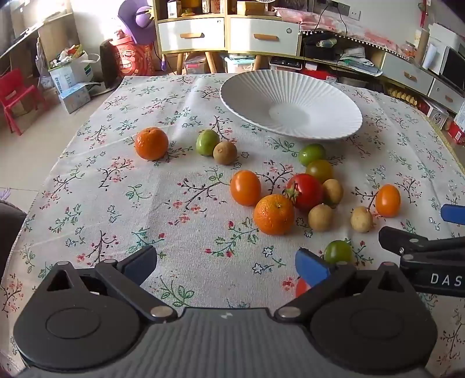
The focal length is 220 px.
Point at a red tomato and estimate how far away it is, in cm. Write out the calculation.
Pixel: (304, 189)
Endpoints: (293, 176), (316, 205)
Size in pixels = √((316 − 293)² + (205 − 176)²) = 37 px
Actual size ≈ 3.5 cm
Distance from the camera = focal length × actual size ÷ size in pixels = 220 × 3.5 ÷ 37 = 20.8 cm
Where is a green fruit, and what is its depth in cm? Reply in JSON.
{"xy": [207, 141], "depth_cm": 24.3}
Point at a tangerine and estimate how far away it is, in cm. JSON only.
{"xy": [150, 143], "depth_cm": 23.5}
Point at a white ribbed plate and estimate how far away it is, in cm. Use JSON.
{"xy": [284, 103], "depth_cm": 31.8}
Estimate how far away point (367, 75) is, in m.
0.911
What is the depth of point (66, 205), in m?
0.215
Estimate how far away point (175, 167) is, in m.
0.245
